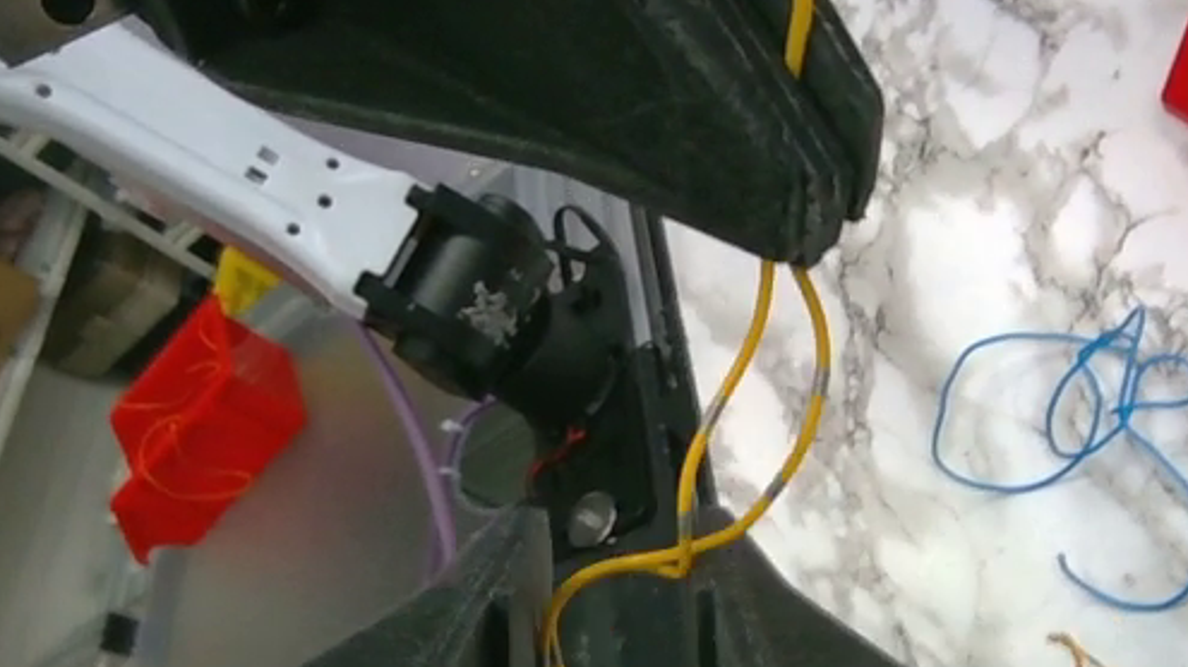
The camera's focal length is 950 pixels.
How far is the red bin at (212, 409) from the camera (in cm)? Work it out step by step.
True span ~ 17.3 cm
Edge pixels: (116, 520), (271, 343)
Apparent span = sqrt((271 - 116)**2 + (520 - 343)**2) = 235 px
Depth = focal length * true span / apparent span = 950 * 17.3 / 235 = 69.9 cm
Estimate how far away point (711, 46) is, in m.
0.080
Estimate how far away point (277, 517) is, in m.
0.681
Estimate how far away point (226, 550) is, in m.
0.704
